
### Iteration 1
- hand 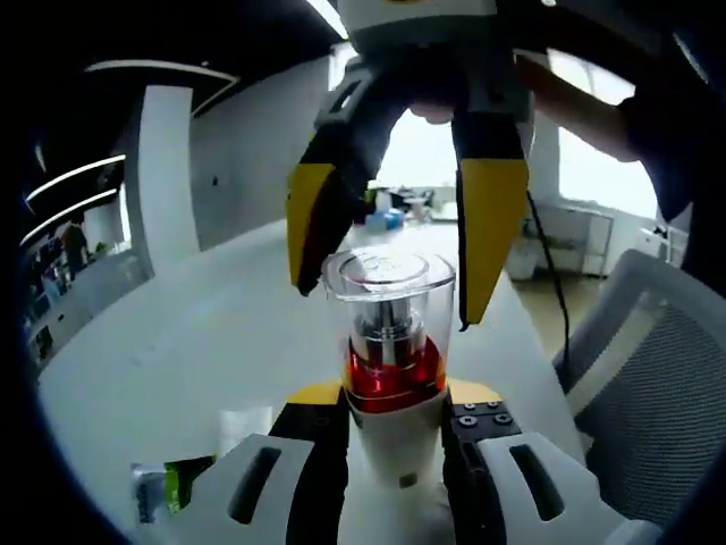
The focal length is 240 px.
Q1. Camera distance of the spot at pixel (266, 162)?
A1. The spot at pixel (266, 162) sits about 86.3 in away.

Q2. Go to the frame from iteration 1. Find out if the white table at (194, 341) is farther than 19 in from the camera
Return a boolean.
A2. False

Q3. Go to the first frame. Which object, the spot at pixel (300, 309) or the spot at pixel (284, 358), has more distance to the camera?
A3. The spot at pixel (300, 309) lies farther out.


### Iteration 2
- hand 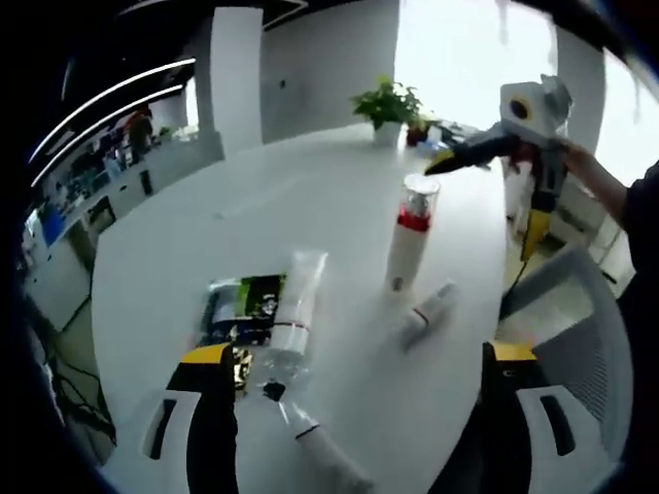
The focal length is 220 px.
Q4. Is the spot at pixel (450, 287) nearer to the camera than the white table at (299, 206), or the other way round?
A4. The spot at pixel (450, 287) is closer.

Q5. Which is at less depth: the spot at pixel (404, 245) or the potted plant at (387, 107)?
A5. The spot at pixel (404, 245) is nearer.

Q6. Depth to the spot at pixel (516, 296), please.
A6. Roughly 10.7 in from the viewpoint.

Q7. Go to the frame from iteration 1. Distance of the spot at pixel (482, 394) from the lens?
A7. That's 3.3 in.

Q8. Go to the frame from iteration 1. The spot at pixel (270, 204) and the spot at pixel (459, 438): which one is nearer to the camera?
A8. the spot at pixel (459, 438)


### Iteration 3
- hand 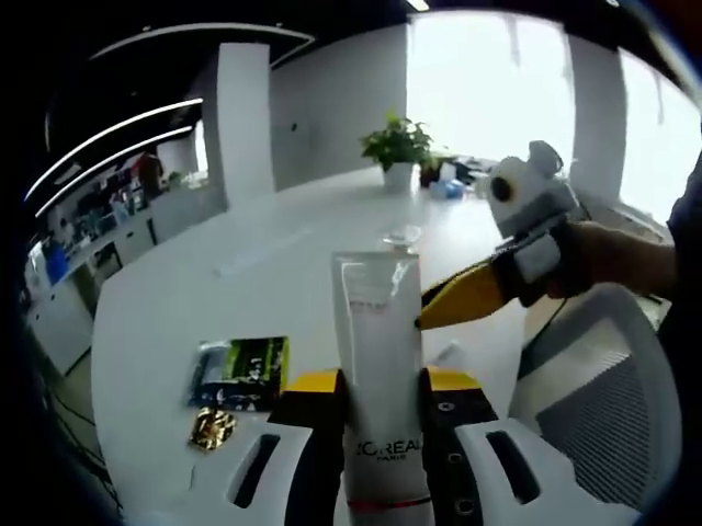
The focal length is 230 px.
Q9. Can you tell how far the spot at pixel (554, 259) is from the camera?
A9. Around 4.4 in.

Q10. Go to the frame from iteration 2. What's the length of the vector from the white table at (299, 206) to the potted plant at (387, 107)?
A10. Approximately 29.0 in.


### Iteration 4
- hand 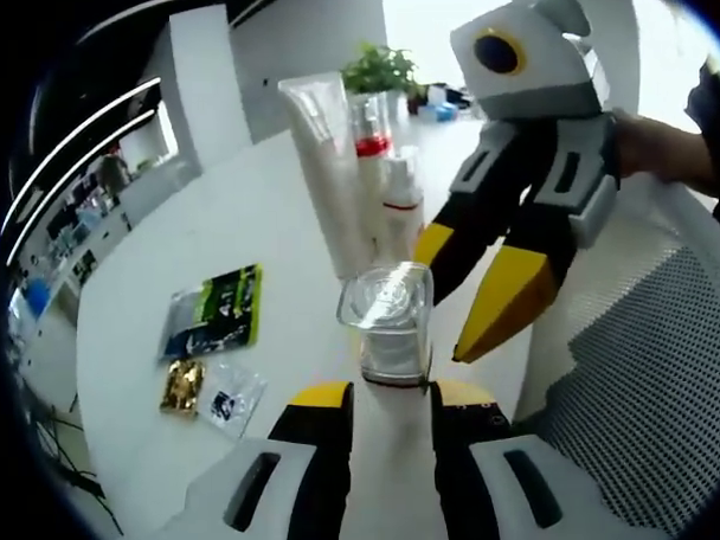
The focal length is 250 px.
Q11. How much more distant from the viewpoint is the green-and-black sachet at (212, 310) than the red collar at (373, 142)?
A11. The green-and-black sachet at (212, 310) is 3.1 in farther back.

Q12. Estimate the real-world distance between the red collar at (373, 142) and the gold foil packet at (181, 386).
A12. roughly 11.2 in

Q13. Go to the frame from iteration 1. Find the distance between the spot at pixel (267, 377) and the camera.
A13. Maybe 9.2 in.

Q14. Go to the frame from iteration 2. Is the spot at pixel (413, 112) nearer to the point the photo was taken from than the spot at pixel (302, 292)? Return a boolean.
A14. False


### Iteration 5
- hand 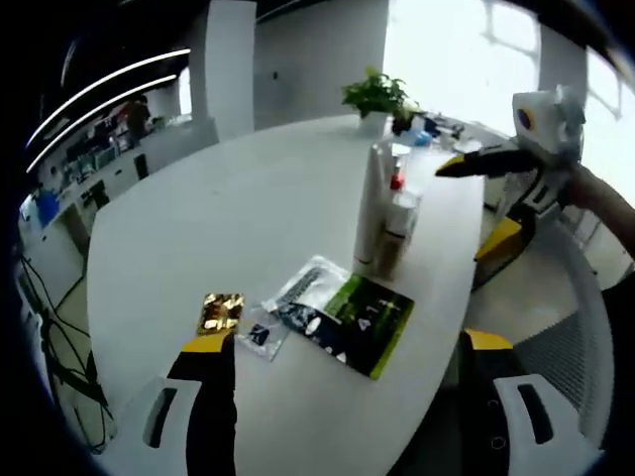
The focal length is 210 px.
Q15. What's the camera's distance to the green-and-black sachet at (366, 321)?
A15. I'd say 9.2 in.


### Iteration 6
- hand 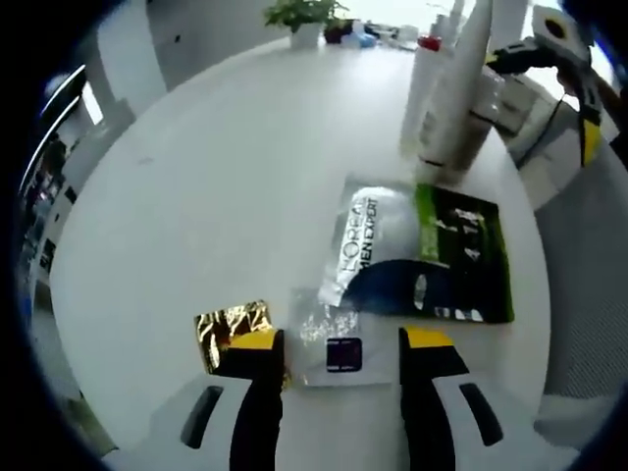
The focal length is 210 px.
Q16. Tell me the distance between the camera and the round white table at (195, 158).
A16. It's about 8.4 in away.

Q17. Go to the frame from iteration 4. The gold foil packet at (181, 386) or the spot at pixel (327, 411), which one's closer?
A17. Going with the spot at pixel (327, 411).

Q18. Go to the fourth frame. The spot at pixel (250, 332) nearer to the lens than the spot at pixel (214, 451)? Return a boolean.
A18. False

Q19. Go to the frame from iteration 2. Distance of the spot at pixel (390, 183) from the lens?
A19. The camera is 23.5 in from the spot at pixel (390, 183).

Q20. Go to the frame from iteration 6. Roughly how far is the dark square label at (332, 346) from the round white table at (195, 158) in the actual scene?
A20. About 10.6 in.

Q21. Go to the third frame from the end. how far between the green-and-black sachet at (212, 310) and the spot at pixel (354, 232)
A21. Somewhere around 7.8 in.

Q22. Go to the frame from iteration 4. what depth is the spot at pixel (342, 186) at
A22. 6.2 in or so.

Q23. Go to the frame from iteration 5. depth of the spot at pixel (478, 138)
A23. The camera is 54.4 in from the spot at pixel (478, 138).

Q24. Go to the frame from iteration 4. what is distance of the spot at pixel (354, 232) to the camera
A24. Somewhere near 7.1 in.

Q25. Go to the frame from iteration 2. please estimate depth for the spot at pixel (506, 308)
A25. Somewhere near 11.3 in.

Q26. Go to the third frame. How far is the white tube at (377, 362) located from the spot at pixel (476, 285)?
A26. Estimated: 2.6 in.

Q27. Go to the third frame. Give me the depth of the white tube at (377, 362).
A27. I'd say 4.1 in.

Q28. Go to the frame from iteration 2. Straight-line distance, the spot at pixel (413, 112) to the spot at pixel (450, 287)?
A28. 37.5 in or so.

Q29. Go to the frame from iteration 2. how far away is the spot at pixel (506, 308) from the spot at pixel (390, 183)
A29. About 17.6 in apart.

